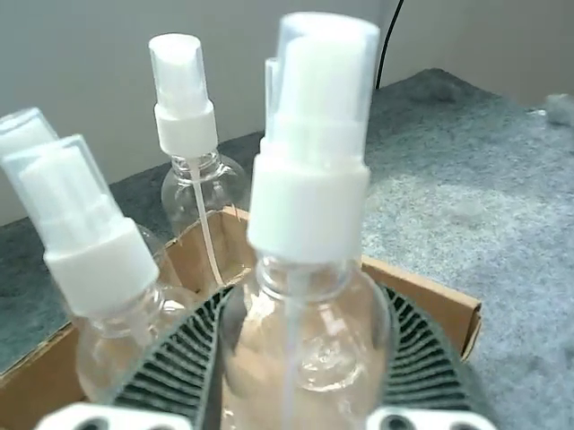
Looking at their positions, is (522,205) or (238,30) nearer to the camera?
(522,205)

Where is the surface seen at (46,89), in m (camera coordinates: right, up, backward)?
(-0.188, 0.095, -0.304)

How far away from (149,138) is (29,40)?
0.11m

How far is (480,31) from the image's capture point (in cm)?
48.8

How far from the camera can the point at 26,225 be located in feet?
1.08

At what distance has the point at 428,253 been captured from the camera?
25.1 cm

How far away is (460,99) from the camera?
1.333ft

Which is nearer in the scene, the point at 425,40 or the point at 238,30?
the point at 238,30

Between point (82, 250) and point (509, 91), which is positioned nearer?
point (82, 250)

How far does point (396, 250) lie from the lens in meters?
0.26

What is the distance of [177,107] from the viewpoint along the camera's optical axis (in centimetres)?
14.9

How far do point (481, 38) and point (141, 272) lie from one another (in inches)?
20.67

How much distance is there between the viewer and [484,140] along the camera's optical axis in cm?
34.4

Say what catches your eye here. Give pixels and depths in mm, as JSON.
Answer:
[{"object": "box", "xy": [421, 296], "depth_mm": 184}]

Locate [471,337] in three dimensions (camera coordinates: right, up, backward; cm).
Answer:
(7.3, -5.1, -17.0)

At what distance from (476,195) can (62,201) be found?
26.6 cm

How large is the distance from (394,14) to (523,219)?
10.35 inches

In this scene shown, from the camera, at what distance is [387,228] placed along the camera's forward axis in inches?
10.79
